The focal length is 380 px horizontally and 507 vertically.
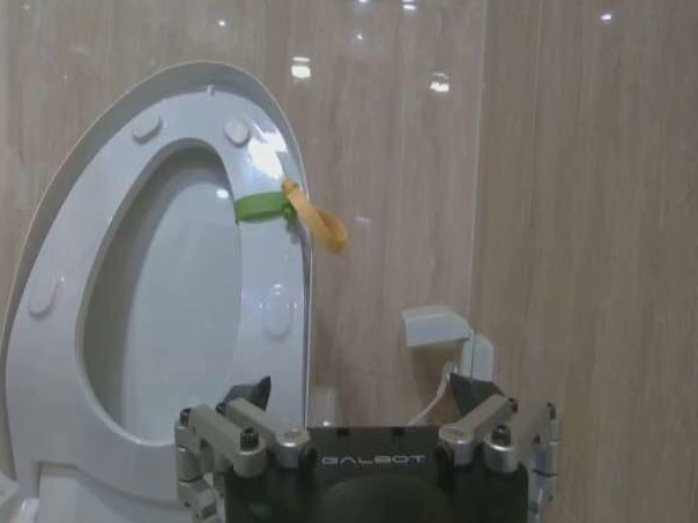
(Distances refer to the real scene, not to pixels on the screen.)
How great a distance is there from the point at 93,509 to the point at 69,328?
0.179 meters

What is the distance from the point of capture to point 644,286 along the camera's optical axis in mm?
334

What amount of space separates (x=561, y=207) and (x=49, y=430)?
666 mm

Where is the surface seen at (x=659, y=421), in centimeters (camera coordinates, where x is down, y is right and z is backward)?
(10.0, 25.8, -30.4)

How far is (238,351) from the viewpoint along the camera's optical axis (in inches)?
17.23

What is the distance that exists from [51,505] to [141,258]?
25.5 cm

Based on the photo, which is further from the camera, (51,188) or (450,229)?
(450,229)

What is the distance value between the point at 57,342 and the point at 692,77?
2.236 feet

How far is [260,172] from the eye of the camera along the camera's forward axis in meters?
0.509

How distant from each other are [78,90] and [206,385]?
0.655 meters

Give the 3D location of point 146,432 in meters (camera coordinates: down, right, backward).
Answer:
(0.167, -0.263, -0.476)

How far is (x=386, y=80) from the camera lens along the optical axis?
0.827 metres

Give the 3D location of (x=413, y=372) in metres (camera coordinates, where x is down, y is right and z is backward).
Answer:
(0.184, 0.142, -0.822)

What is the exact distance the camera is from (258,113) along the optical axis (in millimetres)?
549

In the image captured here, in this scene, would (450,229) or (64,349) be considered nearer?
(64,349)

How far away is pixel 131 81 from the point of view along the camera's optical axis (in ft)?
2.667

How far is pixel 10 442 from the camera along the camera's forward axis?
44.6 cm

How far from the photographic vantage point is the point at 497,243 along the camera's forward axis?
0.678 m

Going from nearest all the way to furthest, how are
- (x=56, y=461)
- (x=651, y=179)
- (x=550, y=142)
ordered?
(x=651, y=179), (x=56, y=461), (x=550, y=142)

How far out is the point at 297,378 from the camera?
424 millimetres

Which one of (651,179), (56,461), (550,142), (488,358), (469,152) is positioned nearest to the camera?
(651,179)

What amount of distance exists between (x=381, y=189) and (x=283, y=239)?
0.398 meters
